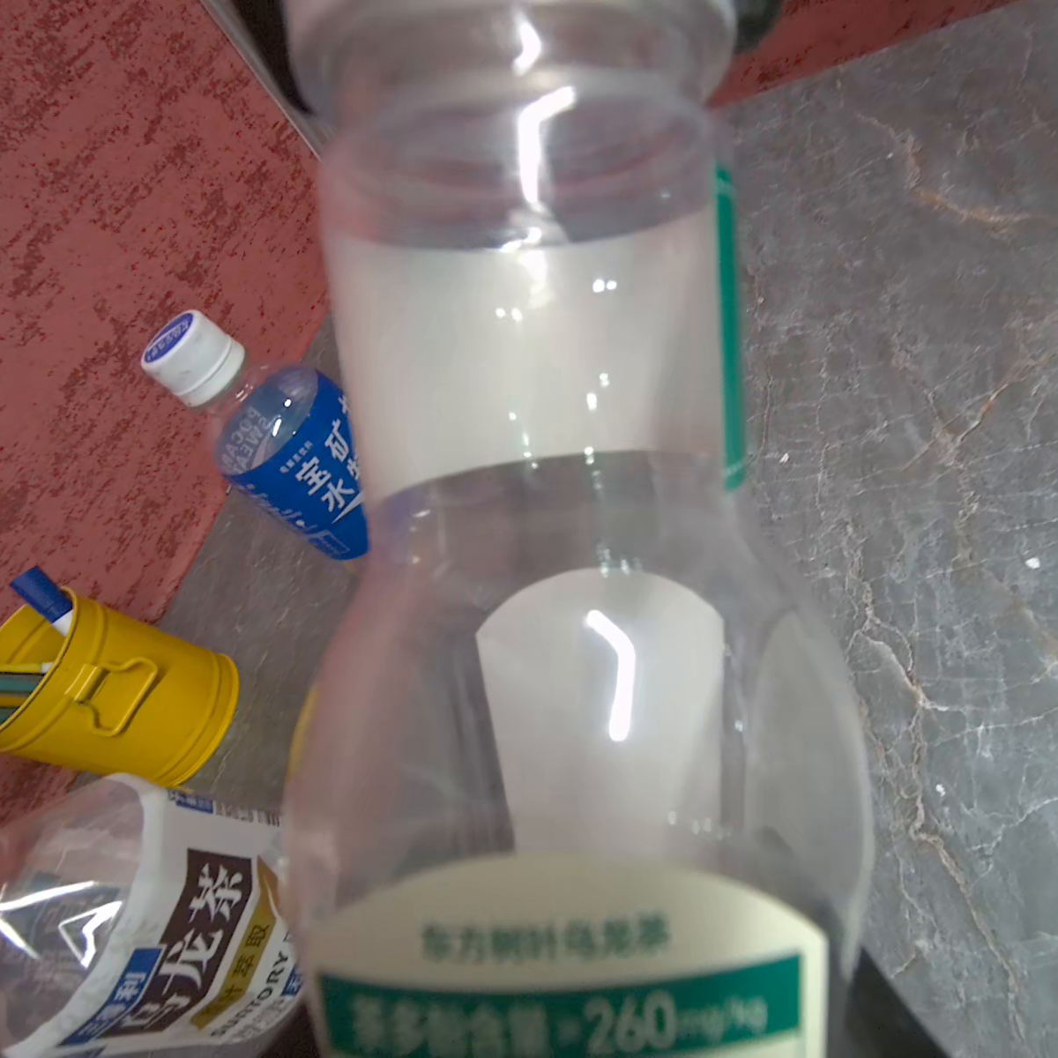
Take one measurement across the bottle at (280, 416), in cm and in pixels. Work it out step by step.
Physical span ≈ 5.9 cm
Edges: (230, 482), (316, 370)
Span in the image = √((316 - 230)² + (482 - 370)²) = 141 px
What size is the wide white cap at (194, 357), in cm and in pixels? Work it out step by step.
Physical span ≈ 2.9 cm
Edges: (169, 389), (218, 328)
Span in the image = √((218 - 169)² + (389 - 328)²) = 78 px
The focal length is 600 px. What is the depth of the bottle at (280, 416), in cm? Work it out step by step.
Depth = focal length × physical span / span in the image = 600 × 5.9 / 141 = 25.1 cm
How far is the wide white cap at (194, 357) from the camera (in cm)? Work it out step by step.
Depth = focal length × physical span / span in the image = 600 × 2.9 / 78 = 22.3 cm
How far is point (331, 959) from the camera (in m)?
0.05
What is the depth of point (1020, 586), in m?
0.26
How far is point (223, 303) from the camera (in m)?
0.62
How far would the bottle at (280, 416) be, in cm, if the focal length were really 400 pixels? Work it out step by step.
Depth = focal length × physical span / span in the image = 400 × 5.9 / 141 = 16.7 cm
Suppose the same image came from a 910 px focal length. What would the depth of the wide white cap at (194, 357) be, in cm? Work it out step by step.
Depth = focal length × physical span / span in the image = 910 × 2.9 / 78 = 33.8 cm
